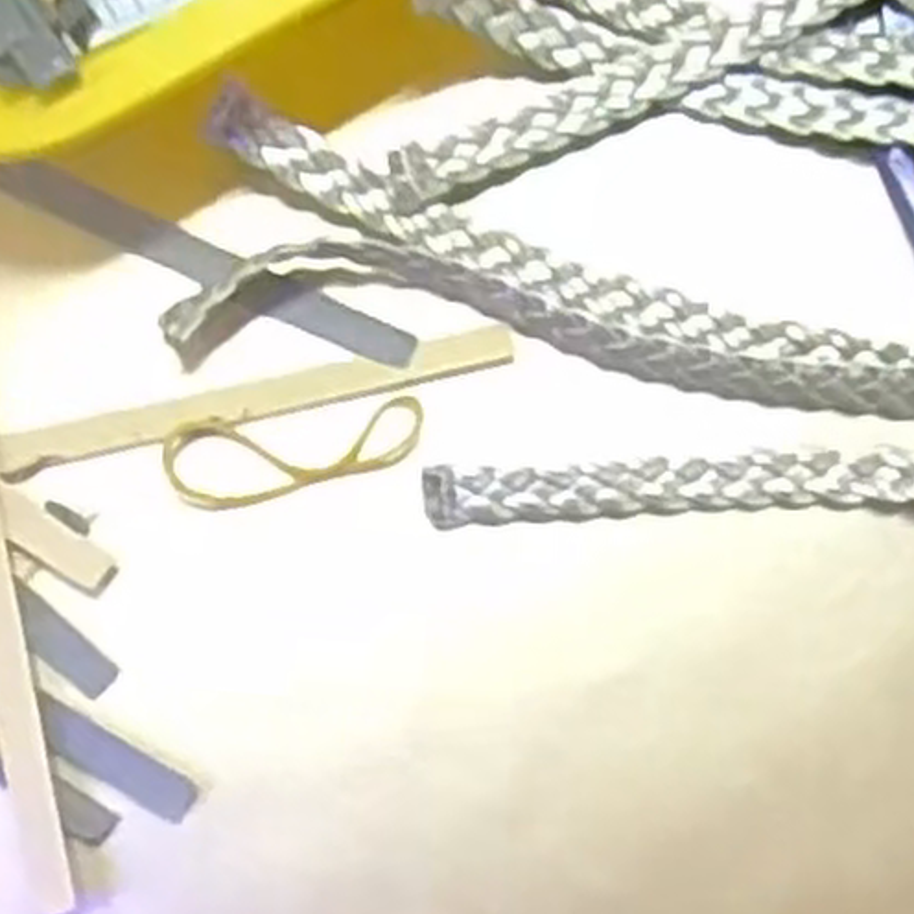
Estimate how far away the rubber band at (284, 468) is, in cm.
29.9
